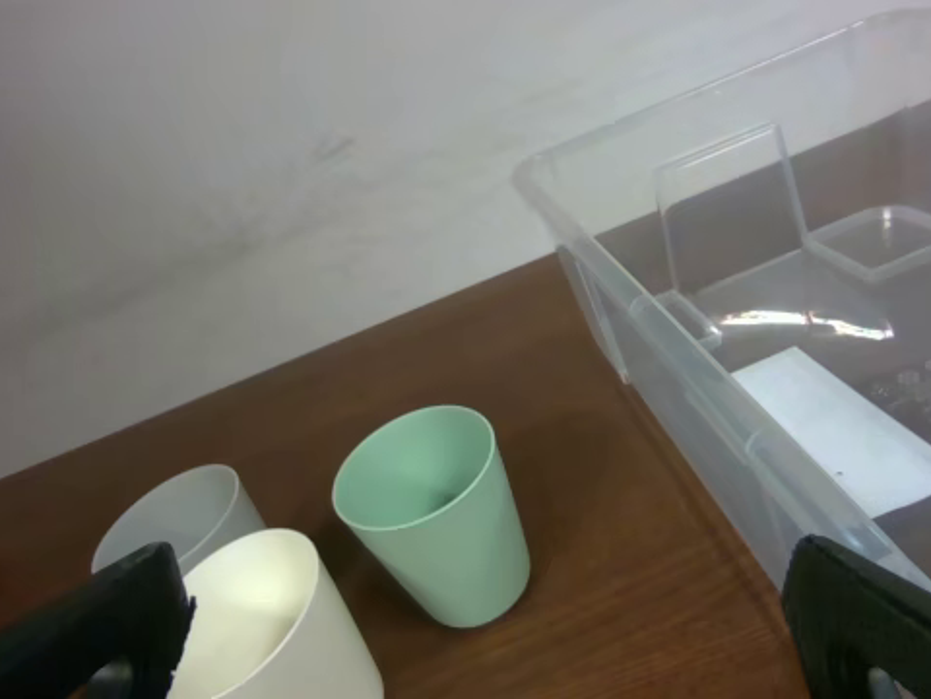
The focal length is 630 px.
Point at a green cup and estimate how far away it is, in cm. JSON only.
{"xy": [449, 552], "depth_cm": 25.7}
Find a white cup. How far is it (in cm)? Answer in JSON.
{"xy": [251, 633], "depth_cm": 28.3}
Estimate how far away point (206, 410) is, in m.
0.611
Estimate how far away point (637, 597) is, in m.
0.280
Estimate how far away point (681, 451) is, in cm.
33.4
